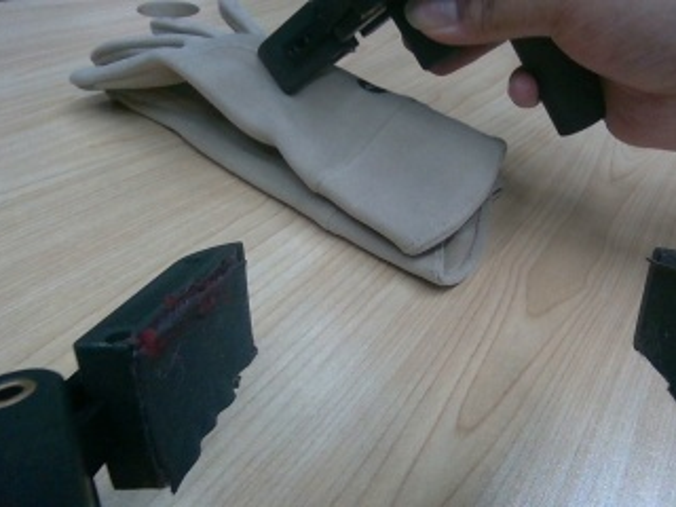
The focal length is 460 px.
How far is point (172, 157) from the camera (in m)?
0.232
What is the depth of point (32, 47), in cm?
30.9
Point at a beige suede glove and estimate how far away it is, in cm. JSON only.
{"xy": [400, 165], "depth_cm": 19.9}
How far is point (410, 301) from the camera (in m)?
0.178
